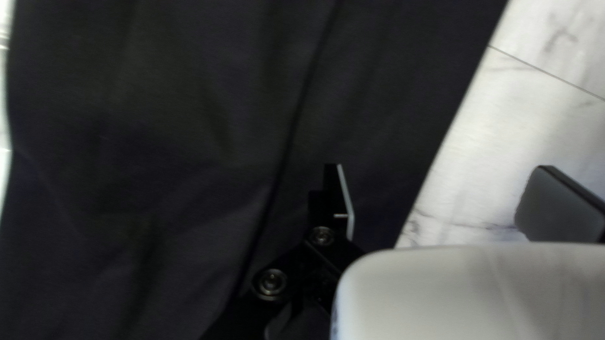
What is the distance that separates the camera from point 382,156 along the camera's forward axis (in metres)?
0.190

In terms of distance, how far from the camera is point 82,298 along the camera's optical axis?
0.170m

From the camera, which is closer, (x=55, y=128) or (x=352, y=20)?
(x=55, y=128)

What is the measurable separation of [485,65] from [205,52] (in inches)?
6.11

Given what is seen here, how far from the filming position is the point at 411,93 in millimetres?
181

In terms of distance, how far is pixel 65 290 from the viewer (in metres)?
0.167

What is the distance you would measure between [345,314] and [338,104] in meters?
0.123

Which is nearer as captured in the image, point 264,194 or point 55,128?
point 55,128

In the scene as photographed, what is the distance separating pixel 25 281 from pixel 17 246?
20mm

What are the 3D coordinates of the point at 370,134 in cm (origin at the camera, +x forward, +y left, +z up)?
(18.3, -4.1, 2.0)

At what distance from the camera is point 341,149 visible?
0.182 metres

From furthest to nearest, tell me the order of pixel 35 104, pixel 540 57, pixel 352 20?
pixel 540 57, pixel 352 20, pixel 35 104

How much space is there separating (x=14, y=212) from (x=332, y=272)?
0.491ft

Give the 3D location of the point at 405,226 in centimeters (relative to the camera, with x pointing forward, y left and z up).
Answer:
(21.8, -7.2, -3.6)

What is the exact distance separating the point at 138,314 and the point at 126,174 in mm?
80

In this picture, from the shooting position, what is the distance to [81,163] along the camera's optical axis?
0.150 m

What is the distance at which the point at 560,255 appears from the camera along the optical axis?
7.5 centimetres

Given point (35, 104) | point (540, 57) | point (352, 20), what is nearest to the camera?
point (35, 104)

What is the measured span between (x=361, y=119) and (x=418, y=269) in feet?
0.388

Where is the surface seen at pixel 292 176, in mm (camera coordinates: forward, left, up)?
(181, 2, -3)

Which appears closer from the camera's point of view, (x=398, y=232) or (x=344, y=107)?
(x=344, y=107)

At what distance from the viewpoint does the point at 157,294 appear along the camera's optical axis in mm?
181

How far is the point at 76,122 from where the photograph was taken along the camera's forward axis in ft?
0.468
